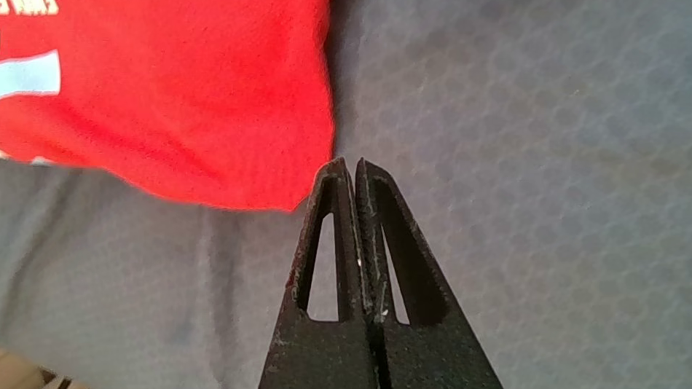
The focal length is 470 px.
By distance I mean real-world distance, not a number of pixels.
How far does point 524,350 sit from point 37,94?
218mm

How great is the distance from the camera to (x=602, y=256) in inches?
6.07

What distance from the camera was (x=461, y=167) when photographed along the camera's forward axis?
160mm

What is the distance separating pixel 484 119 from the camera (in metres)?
0.154

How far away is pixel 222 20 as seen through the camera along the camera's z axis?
0.155 meters

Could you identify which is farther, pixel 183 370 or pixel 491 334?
pixel 183 370

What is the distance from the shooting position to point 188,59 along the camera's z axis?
164 mm

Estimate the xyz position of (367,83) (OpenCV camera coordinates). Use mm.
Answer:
(7, -38, 162)

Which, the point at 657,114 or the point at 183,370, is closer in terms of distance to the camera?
the point at 657,114

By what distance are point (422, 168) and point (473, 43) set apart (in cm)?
4.4

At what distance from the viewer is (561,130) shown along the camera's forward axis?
0.484 feet

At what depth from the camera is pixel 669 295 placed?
0.151 metres

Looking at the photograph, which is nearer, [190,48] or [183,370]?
[190,48]

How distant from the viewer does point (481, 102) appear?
0.152 m

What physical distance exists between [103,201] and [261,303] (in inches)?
3.92

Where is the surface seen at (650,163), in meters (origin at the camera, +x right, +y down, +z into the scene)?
(0.088, -0.009, 0.141)

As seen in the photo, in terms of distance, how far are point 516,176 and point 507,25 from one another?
4.8cm

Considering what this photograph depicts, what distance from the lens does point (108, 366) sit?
287mm

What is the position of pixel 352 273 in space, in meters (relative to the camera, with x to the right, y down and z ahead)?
(0.001, 0.015, 0.092)

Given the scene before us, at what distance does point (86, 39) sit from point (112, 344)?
0.183 m

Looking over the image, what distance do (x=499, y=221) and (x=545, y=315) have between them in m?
0.036
